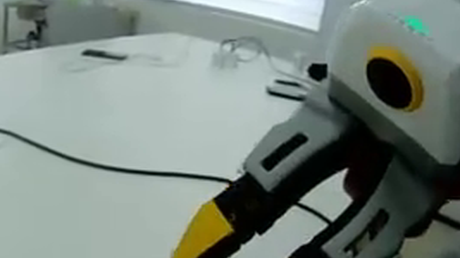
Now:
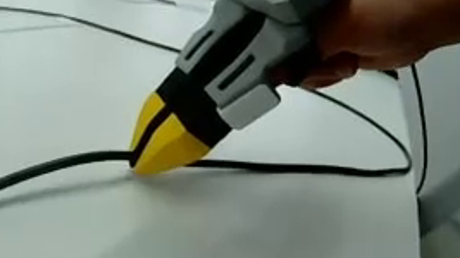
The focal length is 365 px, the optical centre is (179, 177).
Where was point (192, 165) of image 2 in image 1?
out of view
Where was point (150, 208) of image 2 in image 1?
out of view
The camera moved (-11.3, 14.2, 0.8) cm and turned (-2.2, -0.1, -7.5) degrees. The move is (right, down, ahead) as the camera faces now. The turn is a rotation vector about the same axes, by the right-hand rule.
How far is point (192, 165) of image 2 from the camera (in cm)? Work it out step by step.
In image 1: out of view, so can't triangulate
Depth by eye: about 27.0 cm
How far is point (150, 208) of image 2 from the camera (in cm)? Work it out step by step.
In image 1: out of view, so can't triangulate
Depth by eye: about 21.6 cm
